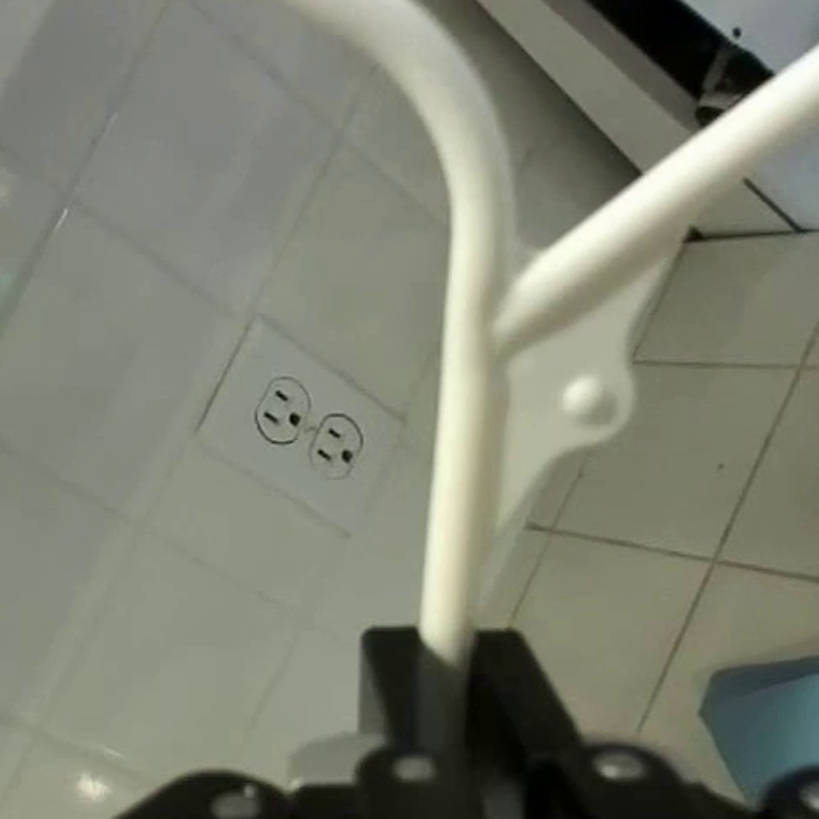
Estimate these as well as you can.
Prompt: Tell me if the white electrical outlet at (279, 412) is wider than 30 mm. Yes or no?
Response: Yes.

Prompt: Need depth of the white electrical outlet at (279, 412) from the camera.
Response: 639 mm.

